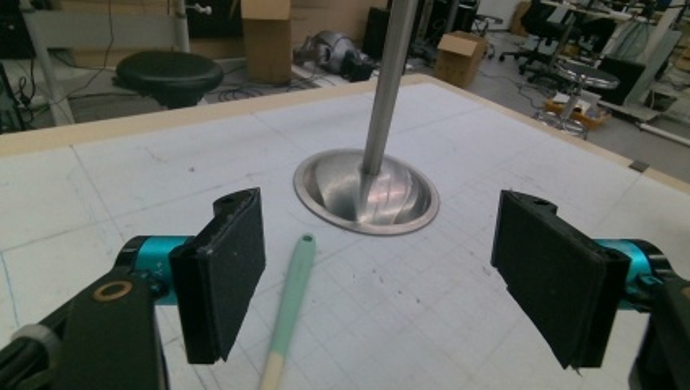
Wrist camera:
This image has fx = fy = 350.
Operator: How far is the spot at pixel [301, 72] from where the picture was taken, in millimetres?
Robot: It's about 2510 millimetres away.
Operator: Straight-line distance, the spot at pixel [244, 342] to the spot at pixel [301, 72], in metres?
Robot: They're about 2.506 metres apart.
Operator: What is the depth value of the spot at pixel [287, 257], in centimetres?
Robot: Close to 27.0 centimetres.
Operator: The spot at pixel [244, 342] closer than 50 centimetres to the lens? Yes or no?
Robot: yes
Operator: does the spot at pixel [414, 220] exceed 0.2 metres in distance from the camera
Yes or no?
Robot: yes
